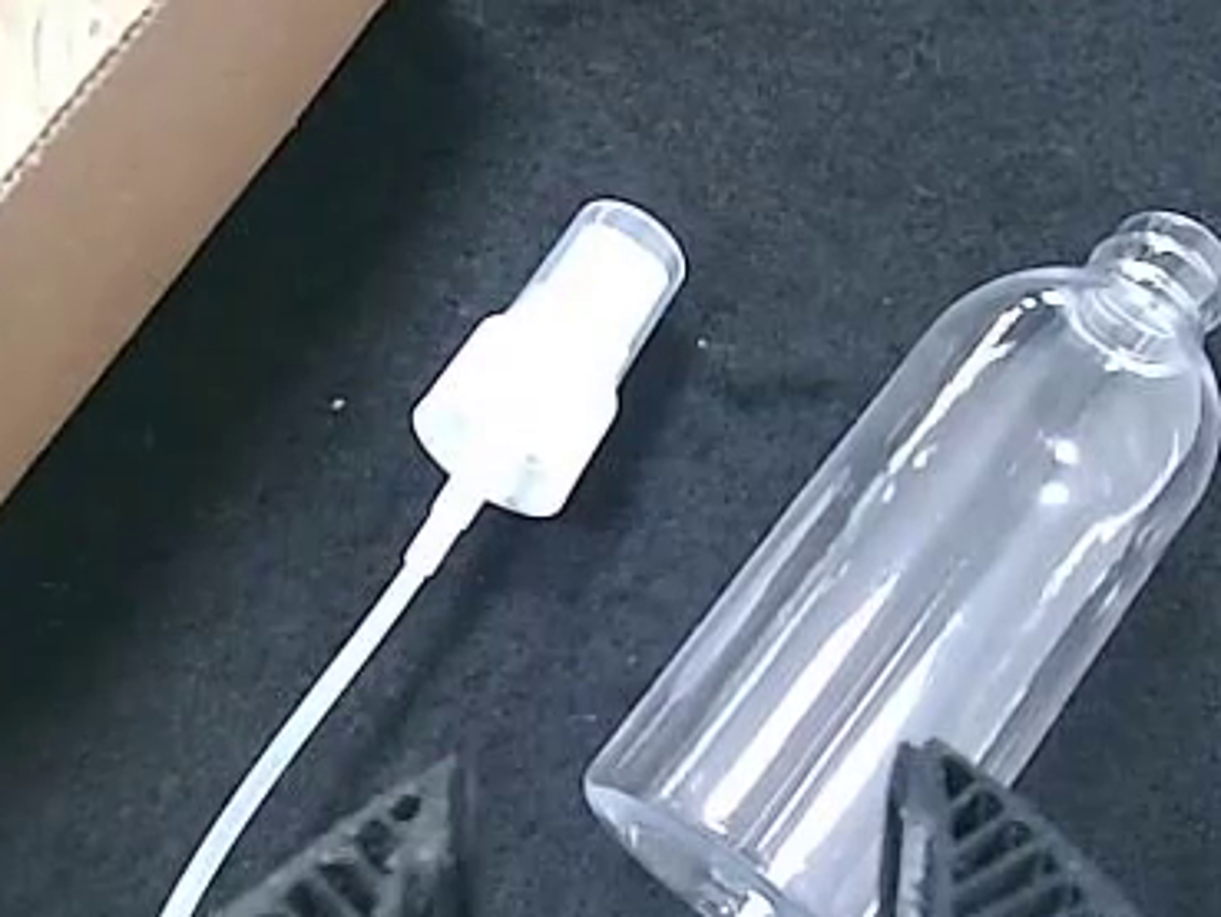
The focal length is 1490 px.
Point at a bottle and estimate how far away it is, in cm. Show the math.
Location: (957, 561)
Opposite edges: (813, 476), (1088, 661)
Size in pixels = sqrt((1088 - 813)^2 + (661 - 476)^2) = 331 px
Physical size: about 4.4 cm
Distance = focal length * physical size / size in pixels = 1490 * 4.4 / 331 = 19.8 cm
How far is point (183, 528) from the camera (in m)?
0.204
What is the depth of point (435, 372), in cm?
21.3
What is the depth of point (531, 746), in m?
0.198
